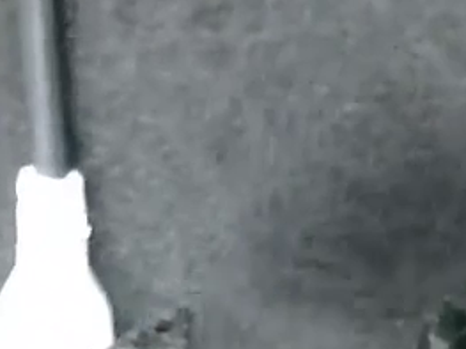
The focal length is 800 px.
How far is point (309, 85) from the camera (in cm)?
10.7
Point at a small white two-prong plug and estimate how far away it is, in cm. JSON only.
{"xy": [41, 310], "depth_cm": 12.9}
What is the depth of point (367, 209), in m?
0.117
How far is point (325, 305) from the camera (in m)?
0.128
